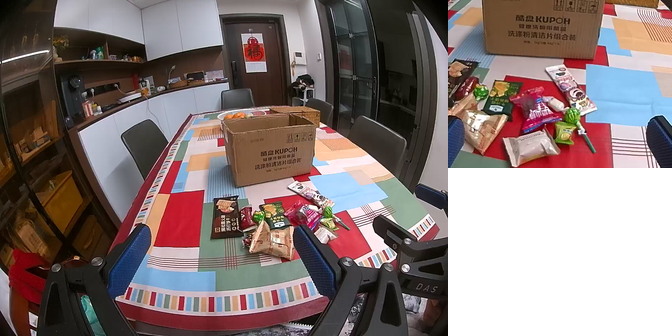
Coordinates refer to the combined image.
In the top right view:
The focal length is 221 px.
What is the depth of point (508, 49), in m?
0.456
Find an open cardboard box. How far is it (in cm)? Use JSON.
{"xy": [544, 14], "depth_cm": 41.3}
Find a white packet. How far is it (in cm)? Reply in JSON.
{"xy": [531, 147], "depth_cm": 25.9}
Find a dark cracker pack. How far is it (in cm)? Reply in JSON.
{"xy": [451, 82], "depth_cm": 35.8}
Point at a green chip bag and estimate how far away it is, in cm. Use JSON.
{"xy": [502, 96], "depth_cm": 35.0}
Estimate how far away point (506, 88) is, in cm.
36.8
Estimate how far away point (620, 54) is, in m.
0.504
